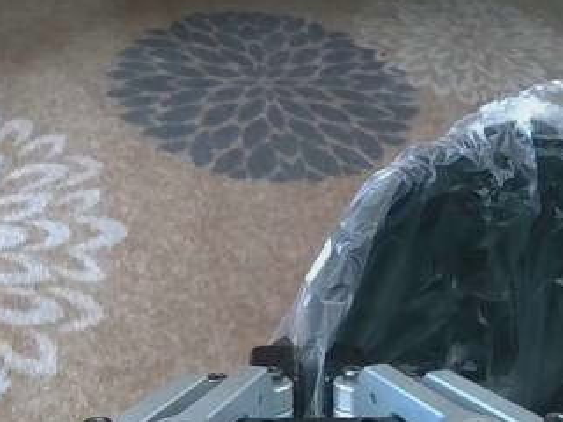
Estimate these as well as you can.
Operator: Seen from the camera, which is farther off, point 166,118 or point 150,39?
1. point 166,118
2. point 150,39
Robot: 2
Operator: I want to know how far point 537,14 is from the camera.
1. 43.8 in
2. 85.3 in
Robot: 1
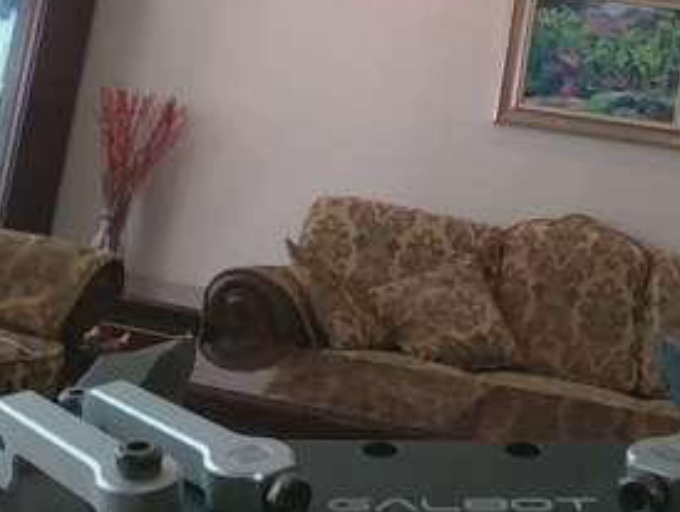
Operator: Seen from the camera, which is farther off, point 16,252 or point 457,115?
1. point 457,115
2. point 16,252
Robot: 1
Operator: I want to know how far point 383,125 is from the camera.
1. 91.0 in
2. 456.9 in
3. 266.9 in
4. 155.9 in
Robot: 4
